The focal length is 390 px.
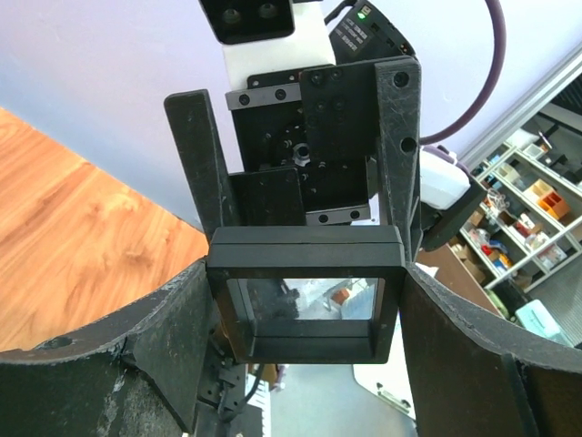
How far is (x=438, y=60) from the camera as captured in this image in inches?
27.00

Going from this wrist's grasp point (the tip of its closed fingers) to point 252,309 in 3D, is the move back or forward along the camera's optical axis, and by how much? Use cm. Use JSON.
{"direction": "forward", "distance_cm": 2.4}

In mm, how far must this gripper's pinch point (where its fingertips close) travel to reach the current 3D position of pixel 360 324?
50

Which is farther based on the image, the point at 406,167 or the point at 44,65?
the point at 44,65

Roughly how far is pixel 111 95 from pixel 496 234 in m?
4.713

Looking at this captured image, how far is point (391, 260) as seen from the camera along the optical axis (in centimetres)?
13.0

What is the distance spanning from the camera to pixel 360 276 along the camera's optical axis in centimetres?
13.2

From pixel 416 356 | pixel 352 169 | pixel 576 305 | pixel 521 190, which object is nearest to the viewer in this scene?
pixel 416 356

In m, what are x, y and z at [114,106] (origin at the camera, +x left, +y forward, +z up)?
(0.308, 0.700, 0.194)

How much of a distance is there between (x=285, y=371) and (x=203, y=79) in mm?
512

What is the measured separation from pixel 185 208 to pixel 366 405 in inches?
20.42

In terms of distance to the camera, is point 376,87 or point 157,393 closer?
point 157,393

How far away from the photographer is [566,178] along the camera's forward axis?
4.288 m

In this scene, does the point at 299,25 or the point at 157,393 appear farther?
the point at 299,25

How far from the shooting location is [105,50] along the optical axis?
0.656m

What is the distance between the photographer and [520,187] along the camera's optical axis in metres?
4.539

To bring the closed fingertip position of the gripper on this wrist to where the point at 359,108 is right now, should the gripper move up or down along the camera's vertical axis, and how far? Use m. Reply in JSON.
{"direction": "up", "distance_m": 0.076}

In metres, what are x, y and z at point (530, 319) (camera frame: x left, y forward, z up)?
(-2.181, 3.432, -0.915)

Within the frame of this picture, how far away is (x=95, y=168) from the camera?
2.233ft

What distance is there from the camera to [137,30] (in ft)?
2.117

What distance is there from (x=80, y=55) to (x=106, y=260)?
0.354 metres

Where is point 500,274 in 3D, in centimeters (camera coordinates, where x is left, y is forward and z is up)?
(-229.3, 415.7, -61.2)

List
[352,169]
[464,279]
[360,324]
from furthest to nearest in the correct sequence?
[464,279] > [352,169] > [360,324]

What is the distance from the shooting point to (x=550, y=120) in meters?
4.817

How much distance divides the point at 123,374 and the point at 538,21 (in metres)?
0.849

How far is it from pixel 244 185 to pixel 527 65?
2.392 ft

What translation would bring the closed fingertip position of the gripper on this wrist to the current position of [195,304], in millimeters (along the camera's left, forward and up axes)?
(34, -33, -6)
